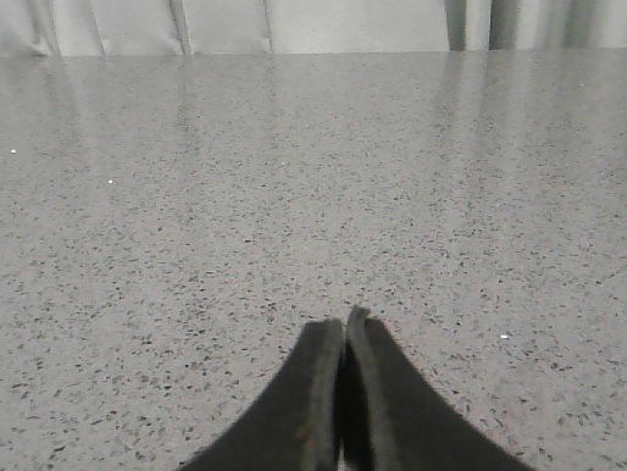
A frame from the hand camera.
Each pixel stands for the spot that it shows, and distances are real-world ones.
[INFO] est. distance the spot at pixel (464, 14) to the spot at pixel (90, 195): 46 cm
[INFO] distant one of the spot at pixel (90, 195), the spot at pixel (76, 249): the spot at pixel (90, 195)
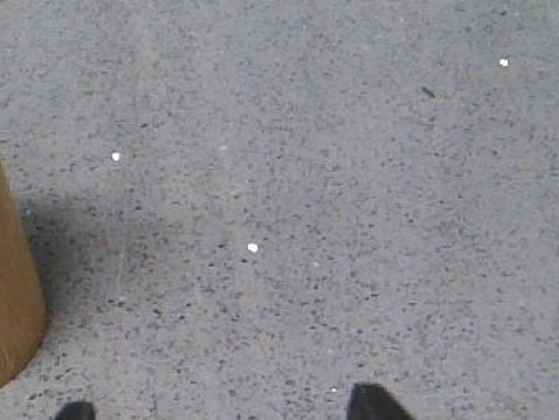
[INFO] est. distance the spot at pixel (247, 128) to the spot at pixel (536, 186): 15 cm
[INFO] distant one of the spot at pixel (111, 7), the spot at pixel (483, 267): the spot at pixel (111, 7)
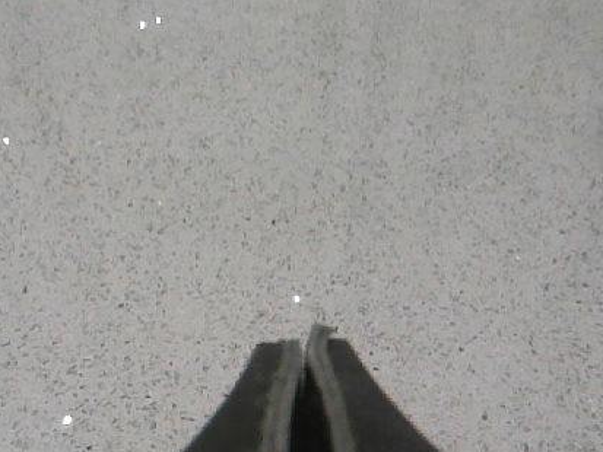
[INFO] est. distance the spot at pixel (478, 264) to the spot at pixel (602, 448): 10 cm
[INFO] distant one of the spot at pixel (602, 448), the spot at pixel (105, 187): the spot at pixel (105, 187)
